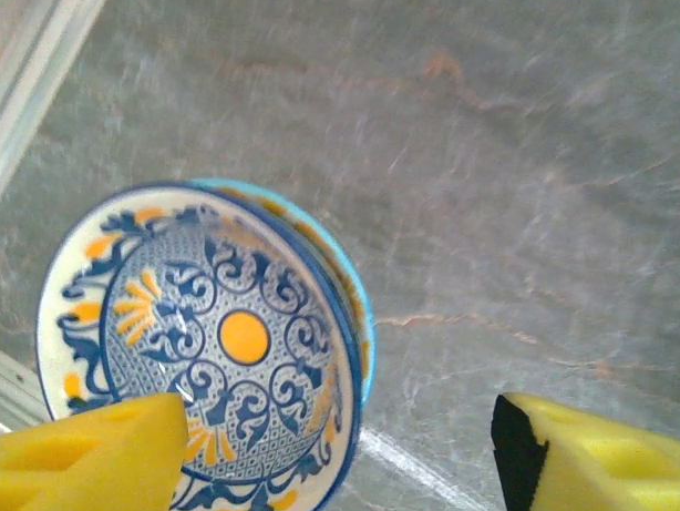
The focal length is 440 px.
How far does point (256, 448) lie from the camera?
6.92 inches

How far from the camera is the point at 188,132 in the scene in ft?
0.77

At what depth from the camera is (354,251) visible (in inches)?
9.31

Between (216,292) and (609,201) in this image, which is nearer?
(216,292)

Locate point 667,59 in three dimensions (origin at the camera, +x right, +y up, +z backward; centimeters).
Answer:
(16.2, 9.7, -21.8)

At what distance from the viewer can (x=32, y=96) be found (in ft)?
0.80

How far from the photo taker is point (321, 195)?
235 millimetres

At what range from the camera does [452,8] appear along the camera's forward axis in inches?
8.73

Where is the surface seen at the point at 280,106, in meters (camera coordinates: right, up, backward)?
(-0.032, 0.079, -0.231)

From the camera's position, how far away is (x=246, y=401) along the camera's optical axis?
18.8 centimetres

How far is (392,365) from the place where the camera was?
9.50 inches

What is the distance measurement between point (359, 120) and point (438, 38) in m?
0.06

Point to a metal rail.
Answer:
[13,89]

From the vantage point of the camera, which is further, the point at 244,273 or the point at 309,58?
the point at 309,58

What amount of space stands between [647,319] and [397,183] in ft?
0.49

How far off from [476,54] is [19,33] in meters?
0.27

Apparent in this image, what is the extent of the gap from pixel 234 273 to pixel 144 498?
11.3 cm

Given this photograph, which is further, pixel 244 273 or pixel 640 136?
pixel 640 136
